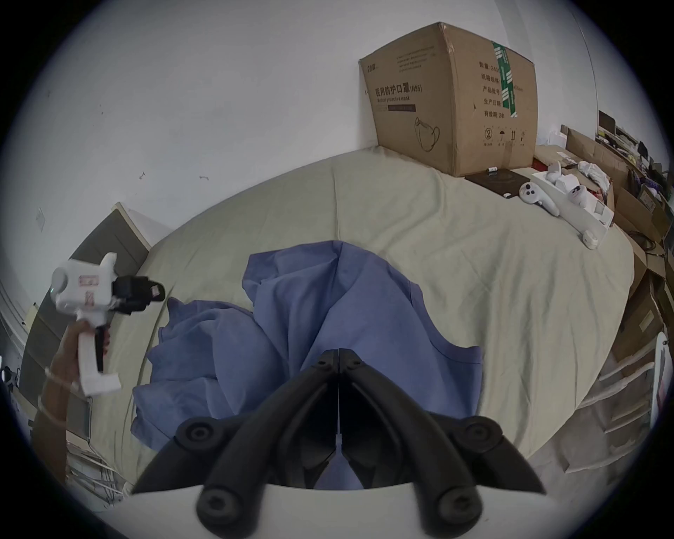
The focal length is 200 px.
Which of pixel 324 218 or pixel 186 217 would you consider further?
pixel 186 217

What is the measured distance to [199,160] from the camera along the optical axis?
0.73 metres

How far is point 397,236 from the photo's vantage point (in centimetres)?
36.3

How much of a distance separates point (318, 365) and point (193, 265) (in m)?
0.59

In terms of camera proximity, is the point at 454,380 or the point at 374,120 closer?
the point at 454,380

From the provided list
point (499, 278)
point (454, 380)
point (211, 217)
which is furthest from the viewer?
point (211, 217)

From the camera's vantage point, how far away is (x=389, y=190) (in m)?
0.50

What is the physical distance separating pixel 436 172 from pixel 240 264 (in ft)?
2.05

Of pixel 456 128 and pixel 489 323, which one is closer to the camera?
pixel 489 323

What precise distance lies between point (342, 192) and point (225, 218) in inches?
18.40

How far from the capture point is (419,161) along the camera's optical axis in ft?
2.09

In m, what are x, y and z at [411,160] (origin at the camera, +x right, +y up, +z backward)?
(0.286, 0.422, -0.660)

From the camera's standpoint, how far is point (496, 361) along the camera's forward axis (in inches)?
6.73

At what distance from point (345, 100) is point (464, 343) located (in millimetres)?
1068

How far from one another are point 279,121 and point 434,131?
678mm

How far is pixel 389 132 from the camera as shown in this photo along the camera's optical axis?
2.481 feet

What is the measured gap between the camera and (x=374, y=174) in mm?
607

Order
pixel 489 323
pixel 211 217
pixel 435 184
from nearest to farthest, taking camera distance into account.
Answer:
pixel 489 323 → pixel 435 184 → pixel 211 217

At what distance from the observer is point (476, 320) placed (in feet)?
0.70

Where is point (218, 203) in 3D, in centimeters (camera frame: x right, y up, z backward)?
(-63.3, 35.8, -90.9)

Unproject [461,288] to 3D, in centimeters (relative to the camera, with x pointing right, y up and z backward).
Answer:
(18.0, -2.8, -25.3)

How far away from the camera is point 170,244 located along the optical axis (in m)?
0.74

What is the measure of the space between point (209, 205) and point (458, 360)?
117.7cm
